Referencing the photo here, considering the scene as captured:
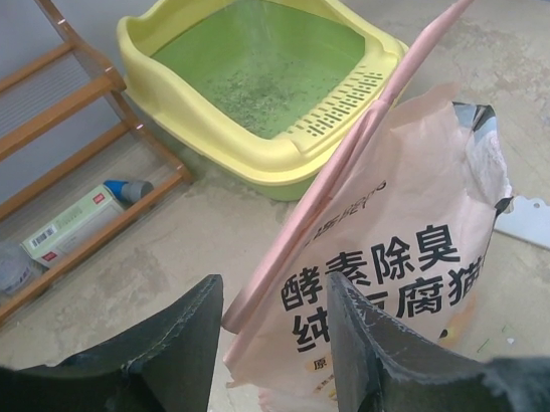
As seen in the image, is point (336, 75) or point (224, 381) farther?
point (336, 75)

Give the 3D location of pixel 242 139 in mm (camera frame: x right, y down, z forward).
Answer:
(-34, -71, 421)

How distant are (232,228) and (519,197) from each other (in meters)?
0.329

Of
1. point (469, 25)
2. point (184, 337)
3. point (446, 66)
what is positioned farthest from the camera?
point (469, 25)

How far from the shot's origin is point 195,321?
0.103 metres

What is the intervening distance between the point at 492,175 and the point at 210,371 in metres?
0.184

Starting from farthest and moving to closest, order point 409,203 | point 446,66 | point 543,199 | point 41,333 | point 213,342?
point 446,66 > point 41,333 > point 543,199 > point 409,203 > point 213,342

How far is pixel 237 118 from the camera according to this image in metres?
0.597

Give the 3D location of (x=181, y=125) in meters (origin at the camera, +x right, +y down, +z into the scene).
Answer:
(-0.113, -0.098, 0.485)

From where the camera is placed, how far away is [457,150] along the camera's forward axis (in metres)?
0.202

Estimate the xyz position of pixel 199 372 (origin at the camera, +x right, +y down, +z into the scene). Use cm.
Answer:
(-2.1, 4.6, 10.8)

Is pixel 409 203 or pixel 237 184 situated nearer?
pixel 409 203

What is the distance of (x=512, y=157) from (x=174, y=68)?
1.653ft

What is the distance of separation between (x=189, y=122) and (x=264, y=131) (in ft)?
0.443

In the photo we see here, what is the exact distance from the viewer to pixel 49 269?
1.550ft

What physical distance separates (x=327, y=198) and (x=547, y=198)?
1.247 ft

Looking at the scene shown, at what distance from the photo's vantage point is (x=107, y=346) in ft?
0.275

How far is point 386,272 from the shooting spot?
207 mm

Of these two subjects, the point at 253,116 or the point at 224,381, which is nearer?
the point at 224,381

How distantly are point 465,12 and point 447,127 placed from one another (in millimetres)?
569

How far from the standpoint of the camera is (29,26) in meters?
0.530

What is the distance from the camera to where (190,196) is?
0.536 m

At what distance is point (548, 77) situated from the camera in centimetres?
51.9
